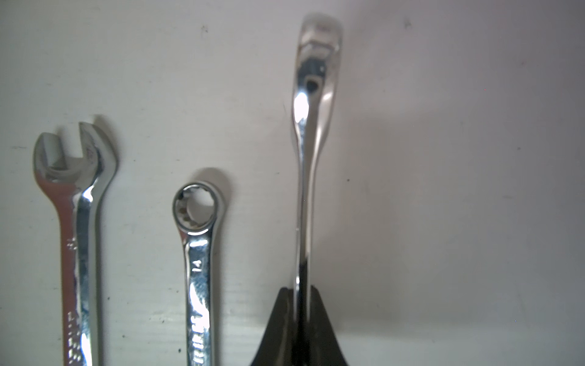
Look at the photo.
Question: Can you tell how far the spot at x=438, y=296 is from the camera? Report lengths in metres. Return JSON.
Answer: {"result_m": 0.098}

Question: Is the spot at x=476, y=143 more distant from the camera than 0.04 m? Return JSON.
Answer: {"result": true}

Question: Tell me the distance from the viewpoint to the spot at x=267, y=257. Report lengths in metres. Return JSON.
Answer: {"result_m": 0.103}

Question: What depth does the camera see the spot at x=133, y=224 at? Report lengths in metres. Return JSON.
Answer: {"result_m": 0.105}

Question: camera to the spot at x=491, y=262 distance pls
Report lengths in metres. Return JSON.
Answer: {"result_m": 0.095}

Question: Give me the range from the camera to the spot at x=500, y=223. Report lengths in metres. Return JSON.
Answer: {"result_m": 0.094}

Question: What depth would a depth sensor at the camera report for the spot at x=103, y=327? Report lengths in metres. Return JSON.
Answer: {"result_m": 0.108}

